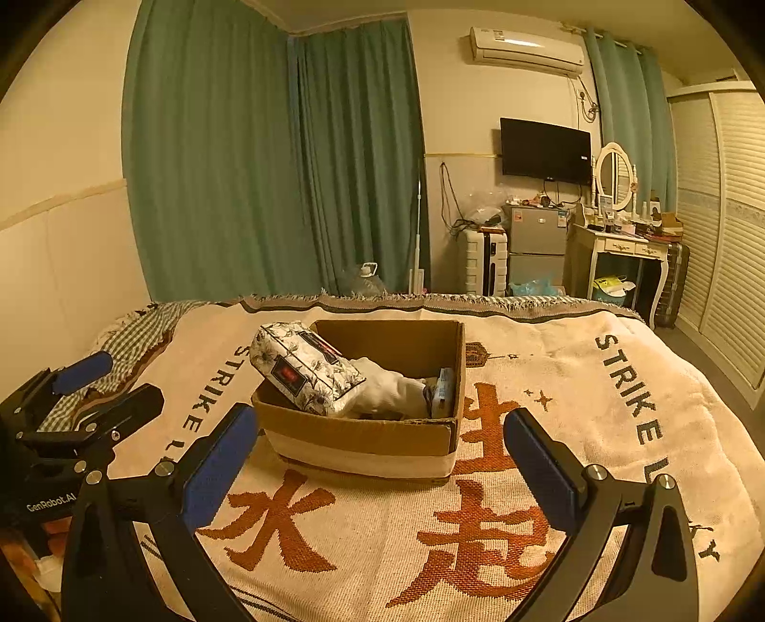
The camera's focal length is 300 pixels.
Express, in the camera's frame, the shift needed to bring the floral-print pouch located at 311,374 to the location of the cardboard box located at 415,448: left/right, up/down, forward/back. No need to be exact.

Right: 0.10 meters, down: 0.06 meters and back: 0.02 meters

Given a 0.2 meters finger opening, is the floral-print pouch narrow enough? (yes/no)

Yes

